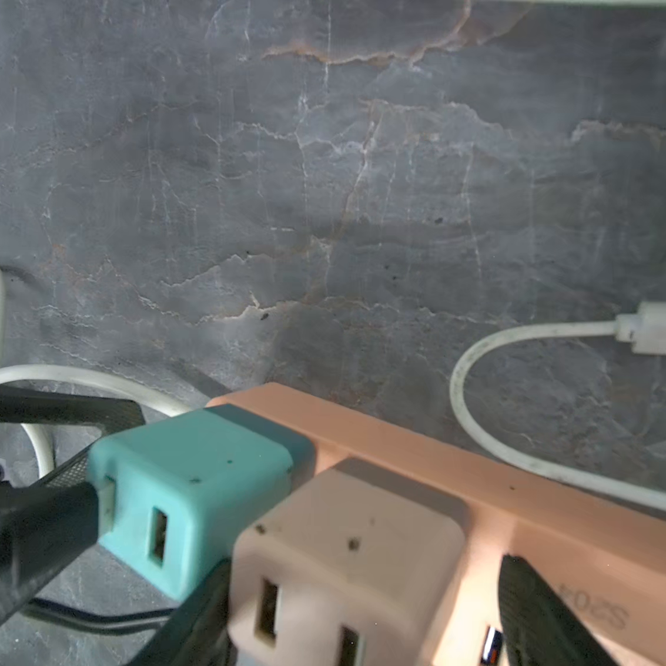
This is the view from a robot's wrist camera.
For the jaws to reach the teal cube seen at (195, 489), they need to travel 42 millimetres left, 21 millimetres up and 5 millimetres forward.
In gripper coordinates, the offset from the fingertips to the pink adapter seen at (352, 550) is 5 millimetres left, 20 millimetres up and 9 millimetres back.
